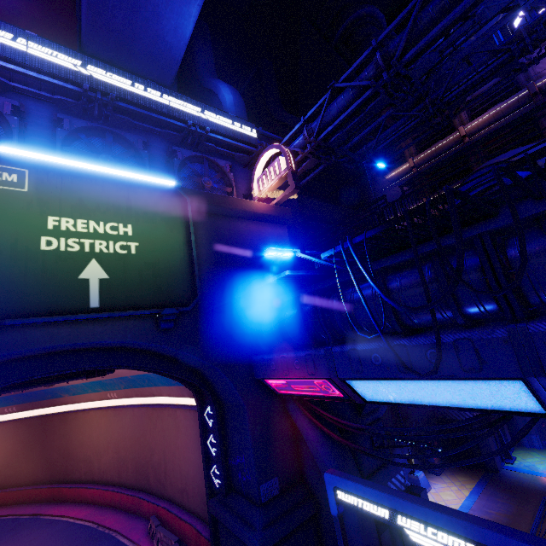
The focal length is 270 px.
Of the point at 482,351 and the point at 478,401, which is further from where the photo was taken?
the point at 478,401

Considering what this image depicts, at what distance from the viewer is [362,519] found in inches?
412

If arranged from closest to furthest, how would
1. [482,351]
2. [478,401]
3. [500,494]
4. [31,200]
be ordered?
[482,351] < [478,401] < [31,200] < [500,494]

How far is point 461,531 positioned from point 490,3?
52.9 ft

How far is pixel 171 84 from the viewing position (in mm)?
27016

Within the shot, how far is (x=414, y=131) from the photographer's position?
2009 cm

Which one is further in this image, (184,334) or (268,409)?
(268,409)

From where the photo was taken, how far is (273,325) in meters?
11.7

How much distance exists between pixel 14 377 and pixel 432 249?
14292 millimetres

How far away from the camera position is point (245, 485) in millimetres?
12039

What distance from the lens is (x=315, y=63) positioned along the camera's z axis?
3553cm

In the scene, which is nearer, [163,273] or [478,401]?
[478,401]

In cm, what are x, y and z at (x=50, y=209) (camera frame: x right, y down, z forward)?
(-761, -218, 935)

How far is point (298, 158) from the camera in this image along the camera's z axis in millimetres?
16891

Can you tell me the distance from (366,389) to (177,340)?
7363 millimetres

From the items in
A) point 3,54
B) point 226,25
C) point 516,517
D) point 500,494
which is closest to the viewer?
point 3,54

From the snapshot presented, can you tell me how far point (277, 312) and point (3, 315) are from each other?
895 centimetres

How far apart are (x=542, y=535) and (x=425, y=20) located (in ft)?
77.1

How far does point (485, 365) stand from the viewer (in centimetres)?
574

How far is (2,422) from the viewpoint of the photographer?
95.9 feet

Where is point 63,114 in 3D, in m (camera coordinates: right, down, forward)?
(-10.09, -7.62, 13.15)

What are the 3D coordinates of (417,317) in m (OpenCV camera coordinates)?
(3.81, 1.18, 7.18)

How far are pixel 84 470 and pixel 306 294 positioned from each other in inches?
1194
